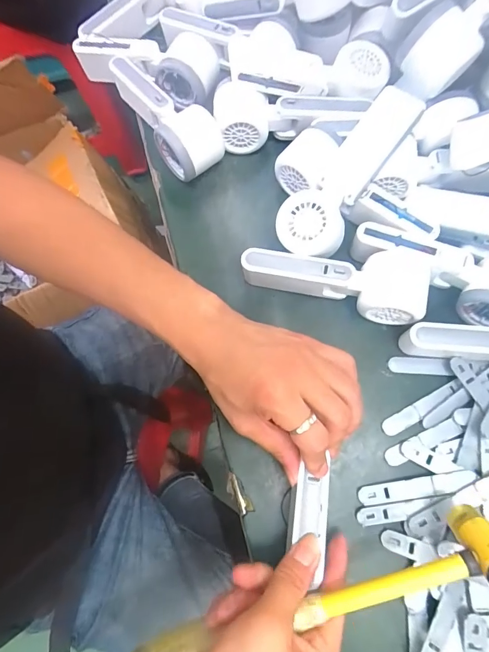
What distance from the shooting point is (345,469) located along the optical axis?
1.074 feet

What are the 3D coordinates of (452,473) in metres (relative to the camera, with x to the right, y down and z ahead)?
(0.173, 0.122, 0.310)

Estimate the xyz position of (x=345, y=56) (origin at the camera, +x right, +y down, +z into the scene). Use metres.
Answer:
(0.101, -0.270, 0.374)

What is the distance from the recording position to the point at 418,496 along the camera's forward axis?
1.022 ft

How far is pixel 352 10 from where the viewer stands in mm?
378

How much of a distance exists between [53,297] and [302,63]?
511 mm

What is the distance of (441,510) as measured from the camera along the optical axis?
0.998 feet

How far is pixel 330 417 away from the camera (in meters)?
0.264

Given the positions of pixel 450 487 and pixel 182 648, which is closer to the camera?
pixel 182 648

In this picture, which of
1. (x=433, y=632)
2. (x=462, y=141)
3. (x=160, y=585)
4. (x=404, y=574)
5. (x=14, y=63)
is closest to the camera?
(x=404, y=574)

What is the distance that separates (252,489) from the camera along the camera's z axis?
0.325 metres

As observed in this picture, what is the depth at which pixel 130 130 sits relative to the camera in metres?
0.981

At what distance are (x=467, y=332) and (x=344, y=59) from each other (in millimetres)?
292

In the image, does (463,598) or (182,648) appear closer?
(182,648)

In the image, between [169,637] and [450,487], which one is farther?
[450,487]

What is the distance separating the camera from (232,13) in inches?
16.16

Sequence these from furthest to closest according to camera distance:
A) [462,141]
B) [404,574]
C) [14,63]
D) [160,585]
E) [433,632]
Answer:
[14,63], [160,585], [462,141], [433,632], [404,574]

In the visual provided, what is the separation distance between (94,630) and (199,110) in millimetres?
595

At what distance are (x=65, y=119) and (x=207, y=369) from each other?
0.665 metres

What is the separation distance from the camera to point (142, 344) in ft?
1.746

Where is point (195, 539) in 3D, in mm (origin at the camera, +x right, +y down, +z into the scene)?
(-70, 303, 531)

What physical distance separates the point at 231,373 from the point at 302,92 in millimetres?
299

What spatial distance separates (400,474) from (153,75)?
47.5 cm
